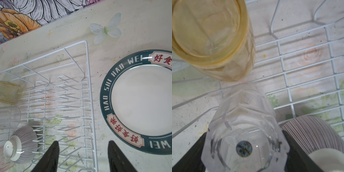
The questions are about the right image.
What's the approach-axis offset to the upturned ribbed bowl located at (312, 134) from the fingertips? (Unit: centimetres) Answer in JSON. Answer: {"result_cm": 2.5}
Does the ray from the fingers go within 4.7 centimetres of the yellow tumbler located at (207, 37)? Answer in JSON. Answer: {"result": false}
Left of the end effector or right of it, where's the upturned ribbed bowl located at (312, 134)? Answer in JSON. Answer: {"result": "right"}
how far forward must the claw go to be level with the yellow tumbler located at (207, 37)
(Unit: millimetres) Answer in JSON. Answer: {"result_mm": 15}
